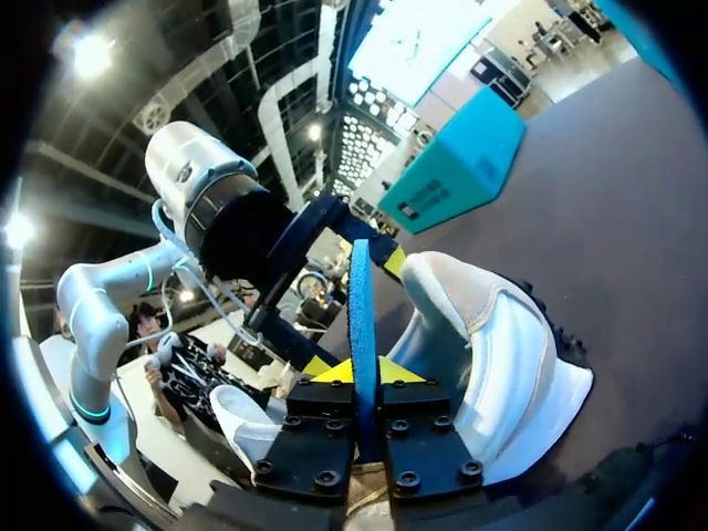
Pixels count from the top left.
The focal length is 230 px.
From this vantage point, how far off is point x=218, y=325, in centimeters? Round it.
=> I'd say 457 cm.
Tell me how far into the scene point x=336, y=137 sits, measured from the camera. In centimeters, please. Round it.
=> Somewhere near 639 cm.
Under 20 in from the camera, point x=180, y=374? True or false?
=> false
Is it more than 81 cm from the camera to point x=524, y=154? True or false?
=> false
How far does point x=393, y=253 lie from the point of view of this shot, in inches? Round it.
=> Looks like 7 in.
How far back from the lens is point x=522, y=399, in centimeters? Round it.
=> I'd estimate 6 cm.
